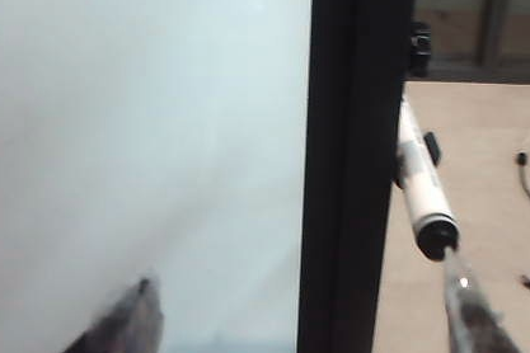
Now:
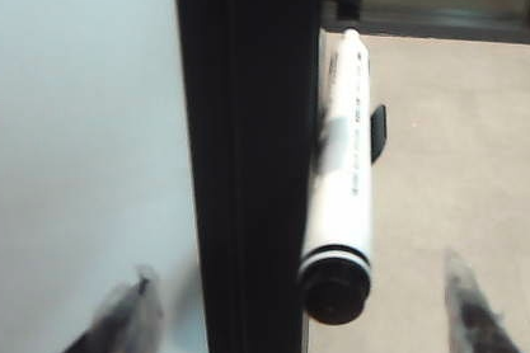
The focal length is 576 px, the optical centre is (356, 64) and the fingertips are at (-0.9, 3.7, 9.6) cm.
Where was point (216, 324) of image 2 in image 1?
[308, 306]
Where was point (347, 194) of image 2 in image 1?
[432, 186]
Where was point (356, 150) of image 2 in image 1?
[426, 160]
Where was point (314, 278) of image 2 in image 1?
[427, 232]
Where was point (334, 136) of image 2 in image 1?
[410, 152]
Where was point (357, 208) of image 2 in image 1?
[439, 194]
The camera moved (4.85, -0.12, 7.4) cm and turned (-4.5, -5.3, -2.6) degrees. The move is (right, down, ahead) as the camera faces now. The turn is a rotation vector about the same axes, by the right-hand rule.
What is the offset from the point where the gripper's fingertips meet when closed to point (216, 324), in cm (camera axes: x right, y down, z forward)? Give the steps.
Same point in image 1: (308, 306)
Lens distortion: small
Without the rotation = (308, 306) rotated by (4.5, 5.3, 2.6) degrees = (352, 252)
Parallax in x = 352 - 216 = 136 px
Pixels from centre = 352 - 356 = -4 px
Depth = (focal length · move right - pixels from centre · move ahead) / parallax = (576 · 4.85 - (-4) · 7.4) / 136 = (2793.6 - (-29.6)) / 136 = 2823.2 / 136 = 20.8 cm
Right of the camera = (x - centre x) · depth / focal length = (216 - 356) · 20.8 / 576 = -5.1 cm
Down from the camera = (y - centre y) · depth / focal length = (324 - 64) · 20.8 / 576 = 9.4 cm
From the fingertips = (right, down, depth) - fingertips = (-5.1, 9.4, 20.8) - (-0.9, 3.7, 9.6) = (-4.2, 5.7, 11.2) cm
Between the fingers? no
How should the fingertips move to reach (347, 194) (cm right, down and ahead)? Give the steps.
Same point in image 1: (432, 186)
Lens distortion: small
Without the rotation = (432, 186) rotated by (4.5, 5.3, 2.6) degrees = (481, 145)
Parallax in x = 481 - 347 = 134 px
Pixels from centre = 481 - 356 = 125 px
Depth = (focal length · move right - pixels from centre · move ahead) / parallax = (576 · 4.85 - 125 · 7.4) / 134 = (2793.6 - 925) / 134 = 1868.6 / 134 = 13.9 cm
Right of the camera = (x - centre x) · depth / focal length = (347 - 356) · 13.9 / 576 = -0.2 cm
Down from the camera = (y - centre y) · depth / focal length = (194 - 64) · 13.9 / 576 = 3.1 cm
From the fingertips = (right, down, depth) - fingertips = (-0.2, 3.1, 13.9) - (-0.9, 3.7, 9.6) = (0.7, -0.6, 4.3) cm
Between the fingers? no
